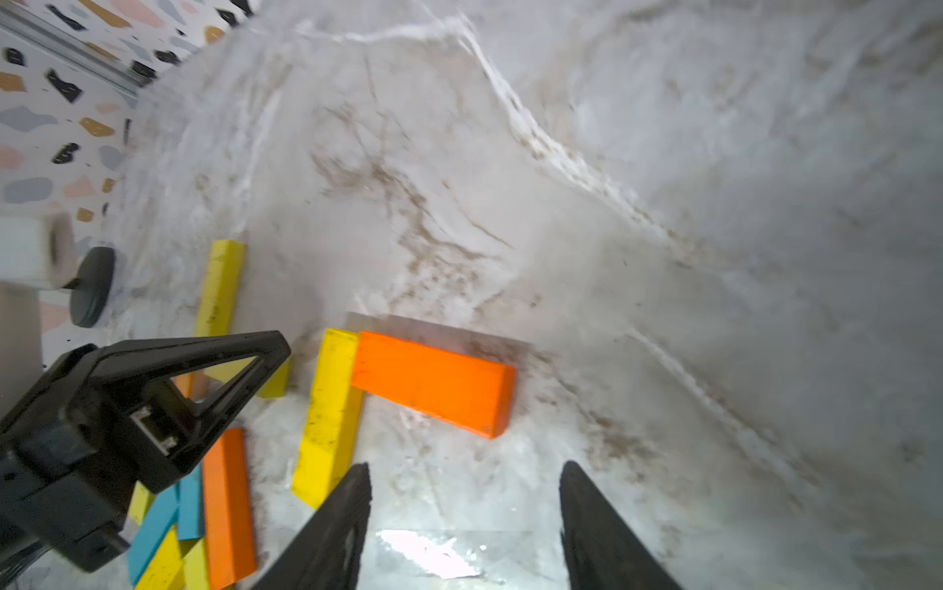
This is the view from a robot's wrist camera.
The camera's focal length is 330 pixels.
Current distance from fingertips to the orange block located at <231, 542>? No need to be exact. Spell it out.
eight inches

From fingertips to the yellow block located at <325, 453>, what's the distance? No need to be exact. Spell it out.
five inches

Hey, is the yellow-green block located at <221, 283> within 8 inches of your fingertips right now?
nope

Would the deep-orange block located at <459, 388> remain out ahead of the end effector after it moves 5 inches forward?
nope

